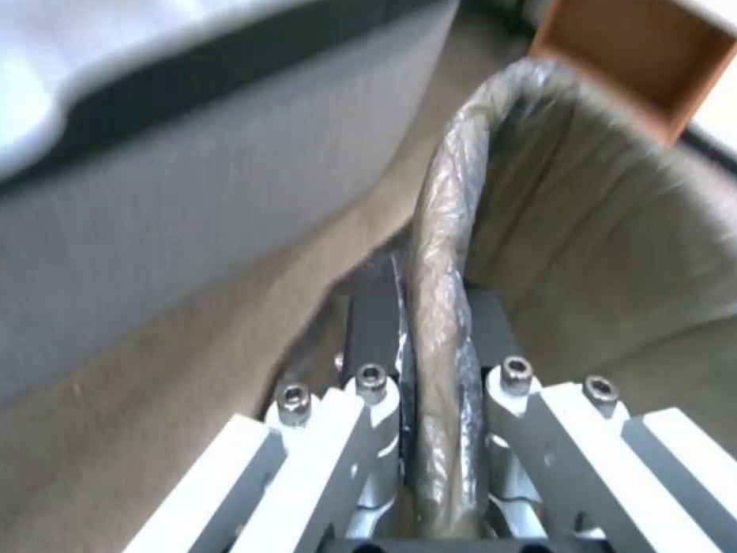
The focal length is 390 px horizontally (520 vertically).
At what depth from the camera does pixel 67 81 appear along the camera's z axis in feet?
0.477

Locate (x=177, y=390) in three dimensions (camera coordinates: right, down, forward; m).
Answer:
(-0.181, 0.081, 0.360)

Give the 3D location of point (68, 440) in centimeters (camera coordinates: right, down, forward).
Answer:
(-24.7, 10.1, 31.2)

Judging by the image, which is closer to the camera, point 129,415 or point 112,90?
point 112,90

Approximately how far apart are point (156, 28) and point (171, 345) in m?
0.270

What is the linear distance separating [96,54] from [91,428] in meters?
0.267

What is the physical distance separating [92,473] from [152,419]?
0.167 feet

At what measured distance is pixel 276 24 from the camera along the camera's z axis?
0.238 meters

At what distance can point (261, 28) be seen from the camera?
0.754 feet

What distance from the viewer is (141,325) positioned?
1.243 ft

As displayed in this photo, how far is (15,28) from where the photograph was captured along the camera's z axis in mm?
120

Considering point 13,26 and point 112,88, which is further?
point 112,88

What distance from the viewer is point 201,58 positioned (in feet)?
0.682

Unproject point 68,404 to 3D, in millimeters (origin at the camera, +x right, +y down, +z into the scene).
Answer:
(-258, 82, 325)

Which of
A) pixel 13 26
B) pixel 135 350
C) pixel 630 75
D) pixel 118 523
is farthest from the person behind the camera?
pixel 630 75

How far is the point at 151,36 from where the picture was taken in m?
0.173

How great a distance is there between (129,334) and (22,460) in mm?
108

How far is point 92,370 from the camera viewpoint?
0.346 m

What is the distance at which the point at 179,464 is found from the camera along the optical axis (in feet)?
1.074

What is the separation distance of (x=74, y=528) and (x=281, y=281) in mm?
255

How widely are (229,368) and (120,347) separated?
0.102 metres

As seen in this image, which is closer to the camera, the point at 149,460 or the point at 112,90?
the point at 112,90

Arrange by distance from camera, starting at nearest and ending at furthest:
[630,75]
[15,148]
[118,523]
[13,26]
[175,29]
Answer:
[13,26] → [15,148] → [175,29] → [118,523] → [630,75]
